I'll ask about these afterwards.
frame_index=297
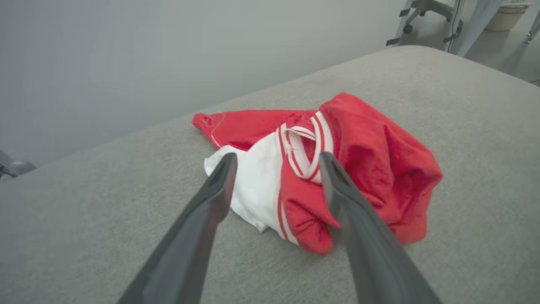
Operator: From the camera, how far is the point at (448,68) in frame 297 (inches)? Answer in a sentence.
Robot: Its depth is about 15.7 in.
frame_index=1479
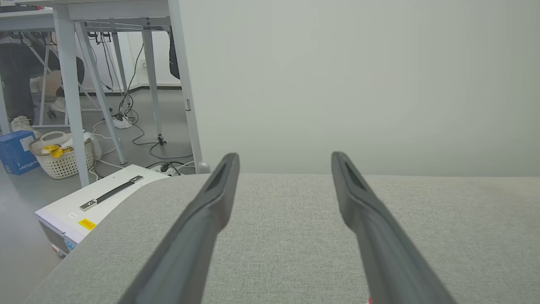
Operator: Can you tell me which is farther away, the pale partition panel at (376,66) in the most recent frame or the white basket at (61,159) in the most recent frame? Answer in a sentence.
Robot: The white basket sits farther back.
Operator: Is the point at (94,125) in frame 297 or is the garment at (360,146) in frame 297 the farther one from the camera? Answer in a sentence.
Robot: The point at (94,125) in frame 297 is the farther one.
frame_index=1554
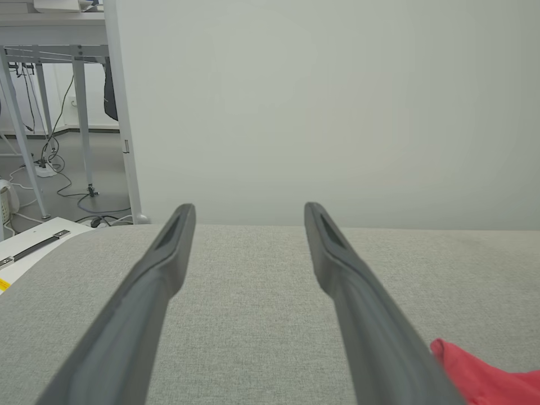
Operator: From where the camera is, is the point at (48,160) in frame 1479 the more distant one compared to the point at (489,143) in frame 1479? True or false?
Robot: True.
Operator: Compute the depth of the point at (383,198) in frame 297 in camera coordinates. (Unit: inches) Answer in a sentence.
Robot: The camera is 5.7 in from the point at (383,198) in frame 297.
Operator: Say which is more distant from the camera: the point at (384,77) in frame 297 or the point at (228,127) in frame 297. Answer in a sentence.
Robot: That would be the point at (384,77) in frame 297.
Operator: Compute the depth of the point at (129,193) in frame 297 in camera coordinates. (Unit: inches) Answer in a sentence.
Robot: Its depth is about 8.6 in.
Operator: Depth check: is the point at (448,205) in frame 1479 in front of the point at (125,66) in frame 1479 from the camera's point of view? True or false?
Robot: True.
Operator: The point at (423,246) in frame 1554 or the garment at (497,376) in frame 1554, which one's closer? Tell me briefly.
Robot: The garment at (497,376) in frame 1554.
